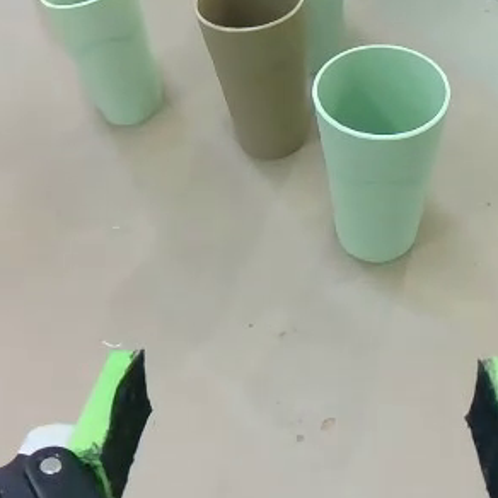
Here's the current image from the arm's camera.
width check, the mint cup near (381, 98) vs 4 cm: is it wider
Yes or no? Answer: Yes
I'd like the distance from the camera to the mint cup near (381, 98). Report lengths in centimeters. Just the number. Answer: 43.3
